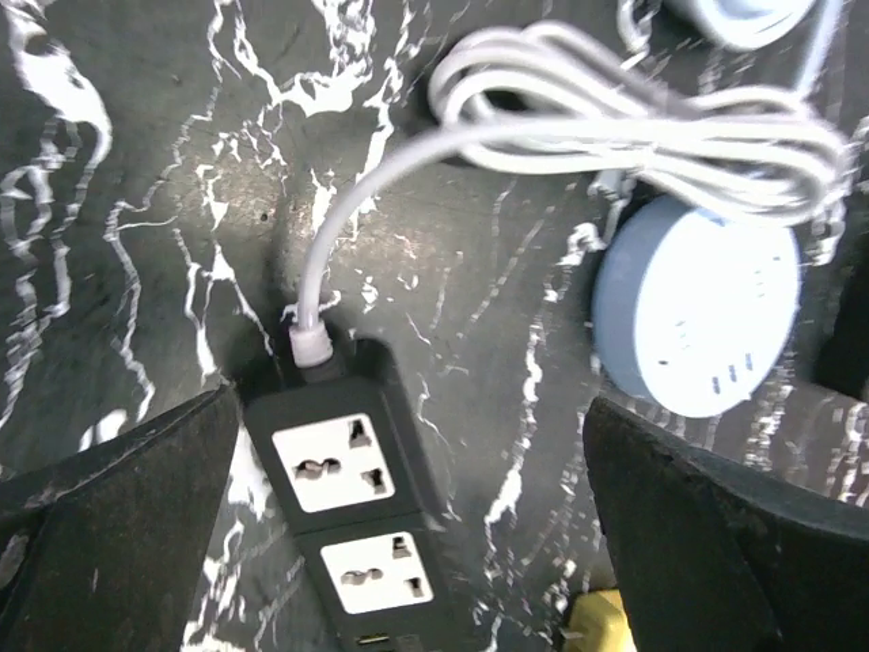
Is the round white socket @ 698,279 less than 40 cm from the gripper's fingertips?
Yes.
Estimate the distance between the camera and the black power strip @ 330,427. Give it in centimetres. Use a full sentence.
The distance from the camera to the black power strip @ 330,427 is 19.2 cm.
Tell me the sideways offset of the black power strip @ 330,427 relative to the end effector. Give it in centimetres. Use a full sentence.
The left-right offset of the black power strip @ 330,427 with respect to the end effector is 2.5 cm left.
